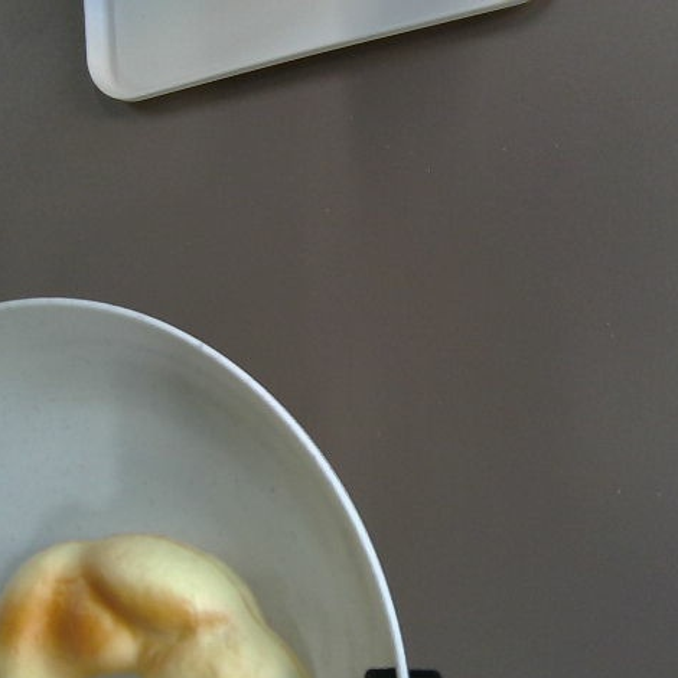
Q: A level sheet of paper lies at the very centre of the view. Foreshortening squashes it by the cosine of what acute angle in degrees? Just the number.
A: 19
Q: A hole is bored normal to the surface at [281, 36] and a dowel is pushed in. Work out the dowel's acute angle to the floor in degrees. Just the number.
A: 87
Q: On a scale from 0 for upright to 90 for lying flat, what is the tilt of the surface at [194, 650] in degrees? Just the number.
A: 62
